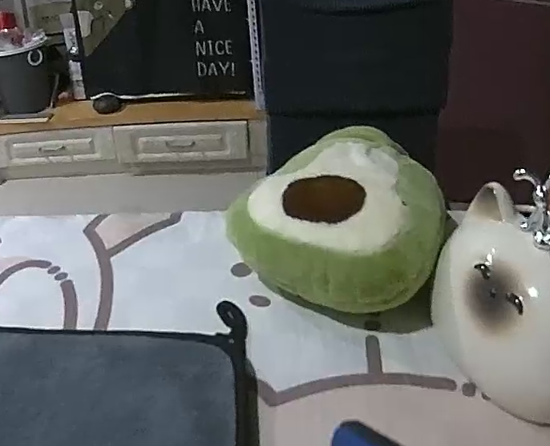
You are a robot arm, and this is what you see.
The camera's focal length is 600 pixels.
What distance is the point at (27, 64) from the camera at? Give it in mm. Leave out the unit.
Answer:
2011
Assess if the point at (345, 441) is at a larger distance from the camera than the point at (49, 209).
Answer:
nope
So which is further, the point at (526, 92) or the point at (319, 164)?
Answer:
point at (526, 92)
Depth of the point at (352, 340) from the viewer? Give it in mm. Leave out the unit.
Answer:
454
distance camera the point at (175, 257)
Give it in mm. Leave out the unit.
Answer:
540
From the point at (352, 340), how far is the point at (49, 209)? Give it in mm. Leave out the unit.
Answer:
1774
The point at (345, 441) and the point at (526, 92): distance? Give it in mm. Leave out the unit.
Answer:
1884
